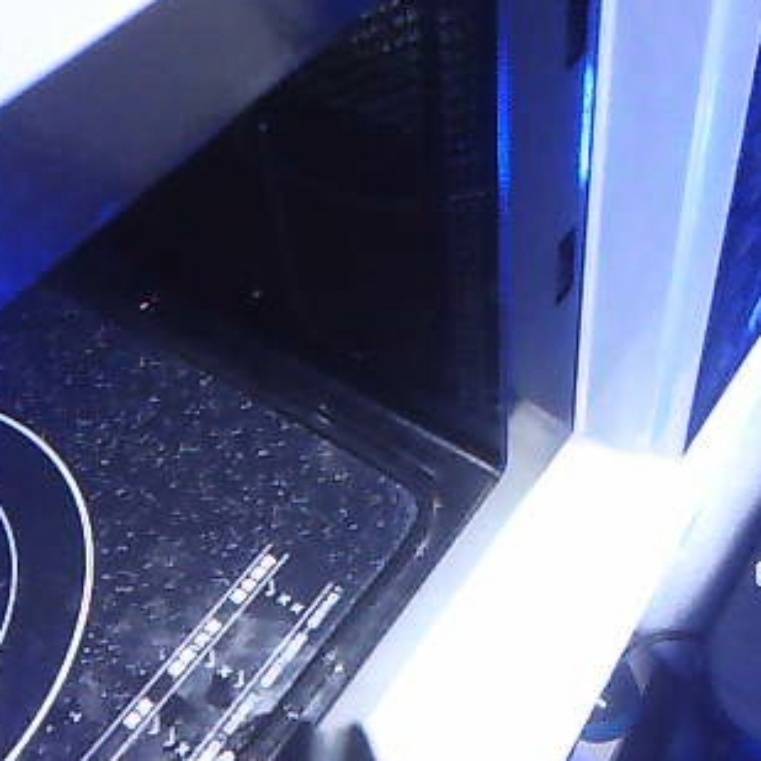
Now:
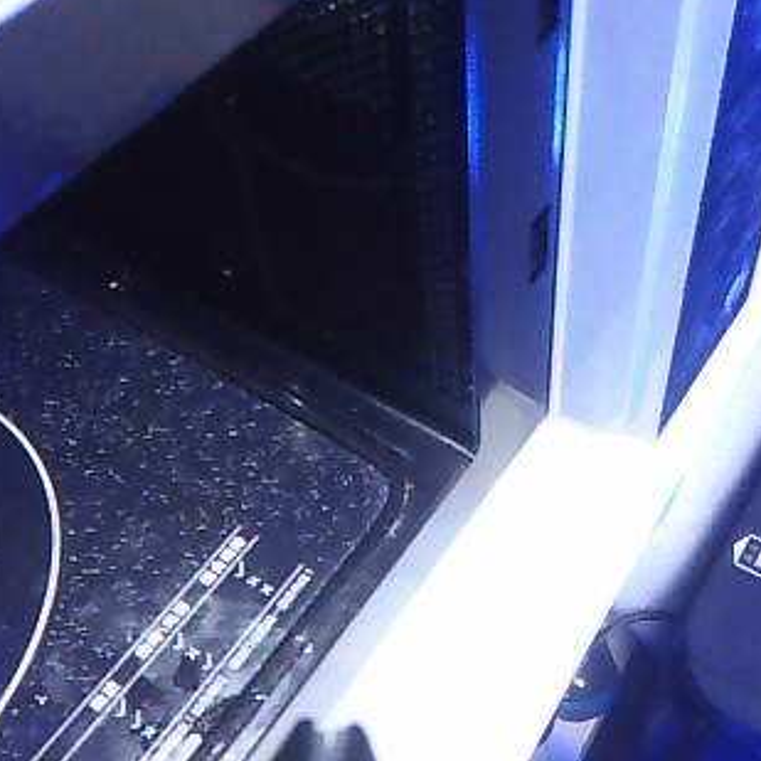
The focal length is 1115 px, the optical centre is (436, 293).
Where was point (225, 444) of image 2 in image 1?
[255, 464]
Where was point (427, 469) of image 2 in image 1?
[454, 488]
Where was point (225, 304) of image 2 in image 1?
[253, 325]
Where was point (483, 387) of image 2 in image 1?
[510, 407]
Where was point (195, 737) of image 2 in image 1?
[228, 755]
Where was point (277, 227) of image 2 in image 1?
[306, 250]
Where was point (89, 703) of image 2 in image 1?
[123, 720]
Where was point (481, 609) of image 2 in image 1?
[508, 628]
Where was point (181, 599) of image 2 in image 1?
[212, 617]
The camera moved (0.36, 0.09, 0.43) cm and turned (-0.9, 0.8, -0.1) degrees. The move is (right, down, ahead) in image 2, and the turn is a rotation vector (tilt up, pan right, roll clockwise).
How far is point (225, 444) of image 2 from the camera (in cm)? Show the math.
Same point in image 1: (255, 464)
Lens distortion: small
With the camera's turn undone = (255, 464) rotated by (0.9, -0.8, 0.1) degrees = (239, 446)
Parallax in x = 239 - 225 = 14 px
Pixels from centre = 239 - 436 = -197 px
Depth = (focal length * move right - pixels from centre * move ahead) / parallax = (1115 * 0.36 - (-197) * 0.43) / 14 = (401.4 - (-84.71)) / 14 = 486.11 / 14 = 34.7 cm
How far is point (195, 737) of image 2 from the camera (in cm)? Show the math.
Same point in image 1: (228, 755)
Lens distortion: small
With the camera's turn undone = (228, 755) rotated by (0.9, -0.8, 0.1) degrees = (212, 735)
Parallax in x = 212 - 195 = 17 px
Pixels from centre = 212 - 436 = -224 px
Depth = (focal length * move right - pixels from centre * move ahead) / parallax = (1115 * 0.36 - (-224) * 0.43) / 17 = (401.4 - (-96.32)) / 17 = 497.72 / 17 = 29.3 cm
